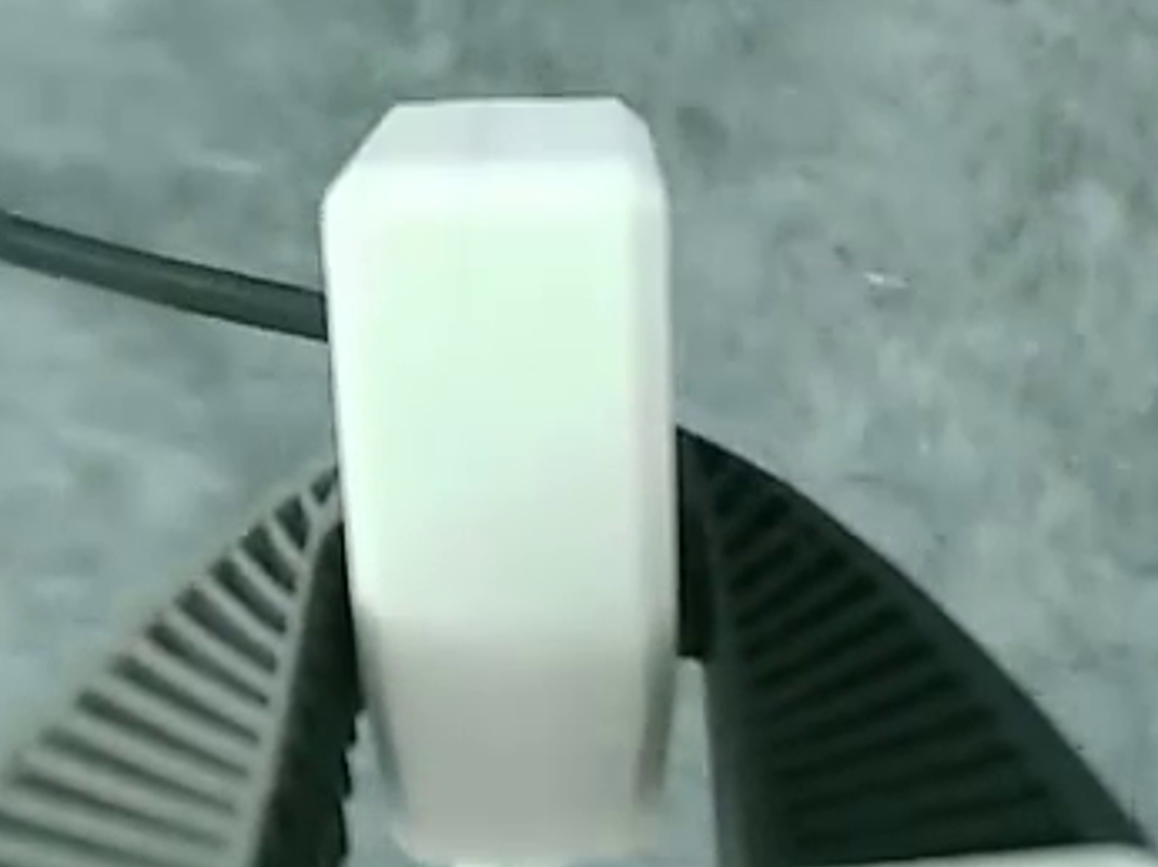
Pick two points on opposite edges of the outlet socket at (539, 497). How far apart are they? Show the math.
True size ≈ 2.2 cm
Endpoints: (342, 503), (673, 494)
Size in pixels = √((673 - 342)² + (503 - 494)²) = 331 px
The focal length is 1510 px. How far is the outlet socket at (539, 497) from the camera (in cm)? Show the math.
Depth = focal length · true size / size in pixels = 1510 · 2.2 / 331 = 10.0 cm
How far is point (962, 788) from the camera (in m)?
0.085
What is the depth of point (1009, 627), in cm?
18.6
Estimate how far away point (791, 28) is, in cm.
17.6
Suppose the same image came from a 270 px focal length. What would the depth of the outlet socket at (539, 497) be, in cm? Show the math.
Depth = focal length · true size / size in pixels = 270 · 2.2 / 331 = 1.8 cm
